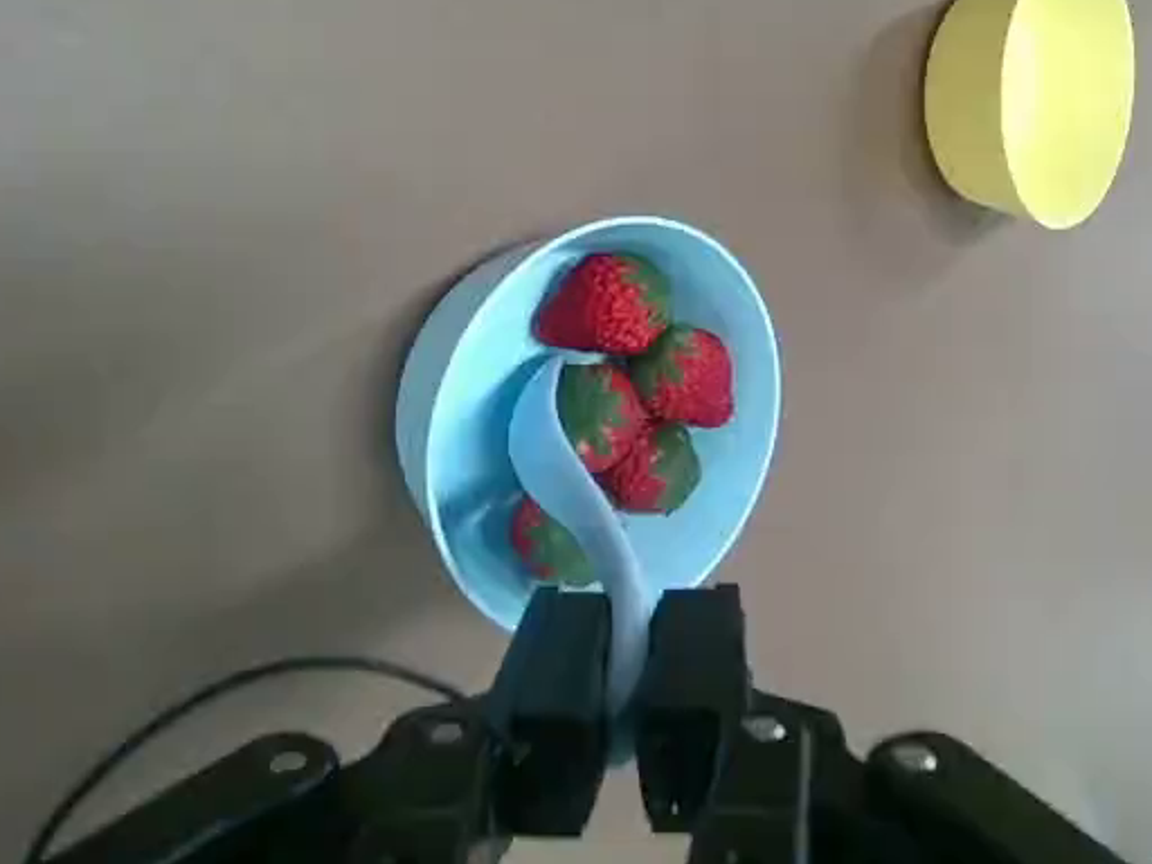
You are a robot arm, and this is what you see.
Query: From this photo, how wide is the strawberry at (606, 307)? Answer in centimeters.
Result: About 3.3 centimeters.
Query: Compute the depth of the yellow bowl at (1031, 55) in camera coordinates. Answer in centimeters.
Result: 42.0 centimeters, roughly.
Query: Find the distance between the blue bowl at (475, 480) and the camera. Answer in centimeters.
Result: The camera is 25.5 centimeters from the blue bowl at (475, 480).
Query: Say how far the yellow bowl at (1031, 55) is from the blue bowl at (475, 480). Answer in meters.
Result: 0.336 meters
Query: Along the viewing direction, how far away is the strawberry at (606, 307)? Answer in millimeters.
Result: Roughly 244 millimeters from the viewpoint.
